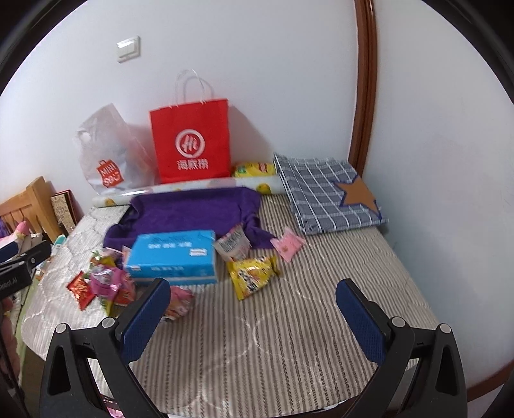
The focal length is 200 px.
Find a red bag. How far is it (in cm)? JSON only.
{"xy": [191, 141], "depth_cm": 51.0}
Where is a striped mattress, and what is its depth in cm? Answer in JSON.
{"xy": [289, 338], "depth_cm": 24.7}
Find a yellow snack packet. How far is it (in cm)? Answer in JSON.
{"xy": [252, 275], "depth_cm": 30.4}
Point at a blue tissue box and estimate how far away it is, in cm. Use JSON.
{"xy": [172, 257], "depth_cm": 29.4}
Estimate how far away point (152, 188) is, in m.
0.525
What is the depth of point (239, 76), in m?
0.489
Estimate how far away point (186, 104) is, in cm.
44.0
